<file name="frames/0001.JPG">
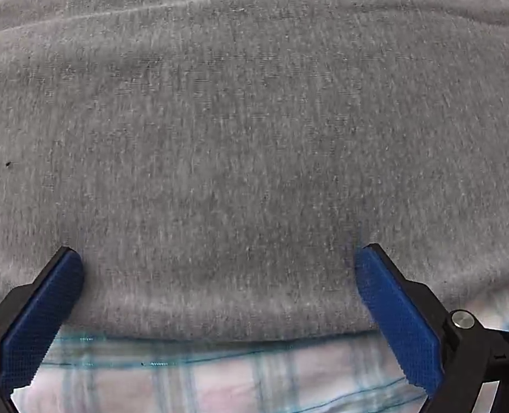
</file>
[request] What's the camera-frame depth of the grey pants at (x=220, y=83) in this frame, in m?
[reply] 0.128
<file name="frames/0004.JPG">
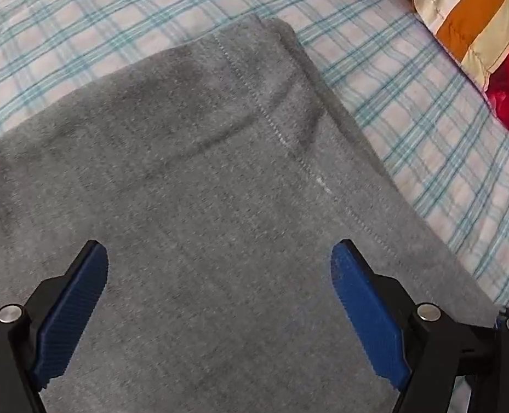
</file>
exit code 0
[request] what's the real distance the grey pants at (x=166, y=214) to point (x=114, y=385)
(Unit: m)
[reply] 0.088
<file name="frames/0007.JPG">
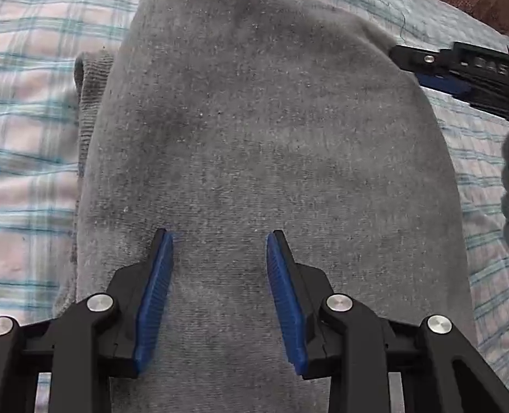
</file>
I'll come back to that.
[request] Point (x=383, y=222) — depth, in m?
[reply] 0.163
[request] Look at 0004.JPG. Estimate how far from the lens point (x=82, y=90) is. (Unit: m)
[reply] 0.152
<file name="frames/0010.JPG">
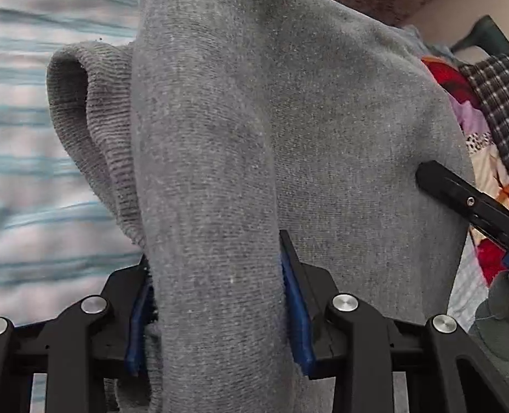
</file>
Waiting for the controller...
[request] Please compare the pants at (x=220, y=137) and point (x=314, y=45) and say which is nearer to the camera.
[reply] pants at (x=220, y=137)
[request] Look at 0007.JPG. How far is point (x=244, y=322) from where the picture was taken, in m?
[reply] 0.123
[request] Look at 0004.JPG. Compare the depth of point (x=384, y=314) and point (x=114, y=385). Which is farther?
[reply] point (x=114, y=385)
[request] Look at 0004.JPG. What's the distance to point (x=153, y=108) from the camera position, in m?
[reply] 0.162
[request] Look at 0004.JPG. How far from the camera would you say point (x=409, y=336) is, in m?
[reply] 0.073
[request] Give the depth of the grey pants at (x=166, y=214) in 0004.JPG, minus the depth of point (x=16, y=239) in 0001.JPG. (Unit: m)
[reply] 0.049
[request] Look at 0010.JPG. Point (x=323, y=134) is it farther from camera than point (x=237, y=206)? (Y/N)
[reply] Y
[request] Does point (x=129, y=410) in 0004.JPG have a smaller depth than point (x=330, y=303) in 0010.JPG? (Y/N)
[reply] N
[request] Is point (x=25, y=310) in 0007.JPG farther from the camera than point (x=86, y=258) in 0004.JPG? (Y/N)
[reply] Y
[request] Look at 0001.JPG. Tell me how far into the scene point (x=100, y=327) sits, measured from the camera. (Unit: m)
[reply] 0.106
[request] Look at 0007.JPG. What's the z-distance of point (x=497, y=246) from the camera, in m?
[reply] 0.291
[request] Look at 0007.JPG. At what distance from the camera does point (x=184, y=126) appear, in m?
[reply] 0.130
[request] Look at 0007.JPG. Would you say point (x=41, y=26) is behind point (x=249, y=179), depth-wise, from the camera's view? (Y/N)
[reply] Y
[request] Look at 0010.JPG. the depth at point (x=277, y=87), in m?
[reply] 0.137
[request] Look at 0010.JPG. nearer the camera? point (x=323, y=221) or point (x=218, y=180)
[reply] point (x=218, y=180)
